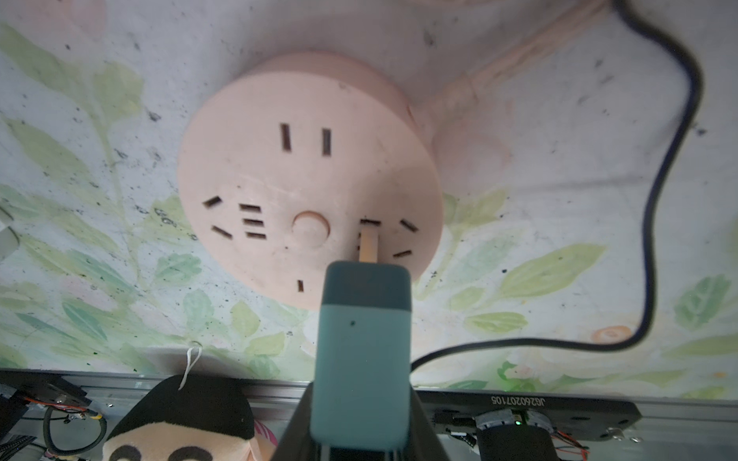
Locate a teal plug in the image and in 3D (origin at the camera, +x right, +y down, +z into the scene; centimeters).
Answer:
(363, 353), at (-0.2, 3.1, 7.0)

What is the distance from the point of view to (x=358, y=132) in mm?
81

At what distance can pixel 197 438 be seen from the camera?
0.202 m

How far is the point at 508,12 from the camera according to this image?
0.085 metres

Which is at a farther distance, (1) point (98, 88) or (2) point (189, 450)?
(2) point (189, 450)

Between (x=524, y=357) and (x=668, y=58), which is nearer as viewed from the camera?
(x=668, y=58)

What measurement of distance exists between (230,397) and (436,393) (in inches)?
7.81

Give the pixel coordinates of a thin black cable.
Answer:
(653, 199)

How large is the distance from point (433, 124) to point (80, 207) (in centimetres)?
18.9

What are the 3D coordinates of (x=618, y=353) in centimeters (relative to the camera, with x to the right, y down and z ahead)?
(17.4, 8.0, 18.7)

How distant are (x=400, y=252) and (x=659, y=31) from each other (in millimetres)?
101

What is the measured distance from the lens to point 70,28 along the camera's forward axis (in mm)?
93

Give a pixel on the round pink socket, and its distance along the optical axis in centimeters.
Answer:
[307,178], 8.9 centimeters

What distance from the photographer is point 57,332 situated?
22.8cm

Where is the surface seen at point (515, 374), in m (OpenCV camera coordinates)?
(0.122, 0.113, 0.221)

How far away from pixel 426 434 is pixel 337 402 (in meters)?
0.024

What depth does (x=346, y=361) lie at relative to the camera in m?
0.069

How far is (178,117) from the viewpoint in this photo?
109mm

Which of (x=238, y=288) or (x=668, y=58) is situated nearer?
(x=668, y=58)

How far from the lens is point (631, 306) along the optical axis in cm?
15.8
